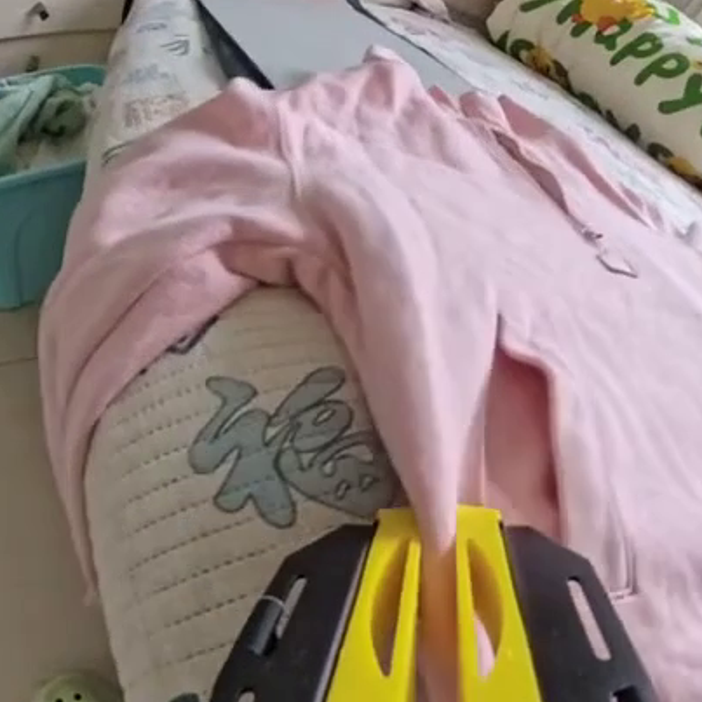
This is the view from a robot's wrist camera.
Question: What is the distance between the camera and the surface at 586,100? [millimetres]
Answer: About 1538mm.

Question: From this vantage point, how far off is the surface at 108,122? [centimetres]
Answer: About 46.7cm.

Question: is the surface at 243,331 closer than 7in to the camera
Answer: No.

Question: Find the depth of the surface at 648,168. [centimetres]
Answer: About 112.2cm.

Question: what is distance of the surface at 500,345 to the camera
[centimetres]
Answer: About 25.0cm.

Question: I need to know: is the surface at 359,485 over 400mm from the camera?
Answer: No.

